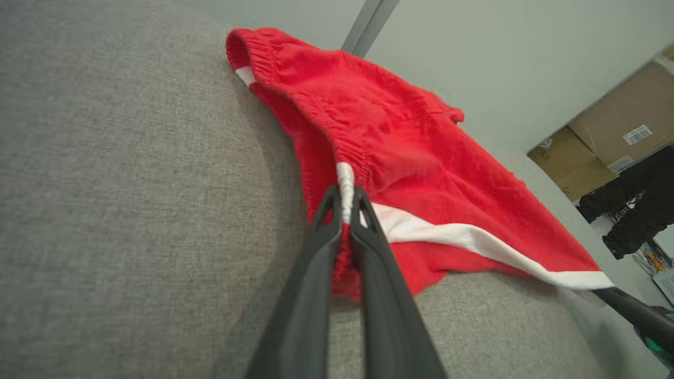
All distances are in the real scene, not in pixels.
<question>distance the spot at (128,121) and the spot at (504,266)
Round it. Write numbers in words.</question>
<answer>twenty-six centimetres</answer>
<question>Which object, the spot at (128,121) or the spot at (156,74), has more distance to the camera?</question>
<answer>the spot at (156,74)</answer>
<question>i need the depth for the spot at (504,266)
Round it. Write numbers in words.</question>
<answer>nineteen centimetres</answer>
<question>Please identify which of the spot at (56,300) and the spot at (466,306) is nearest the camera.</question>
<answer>the spot at (56,300)</answer>
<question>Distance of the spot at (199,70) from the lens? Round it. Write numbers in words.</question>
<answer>sixteen centimetres</answer>
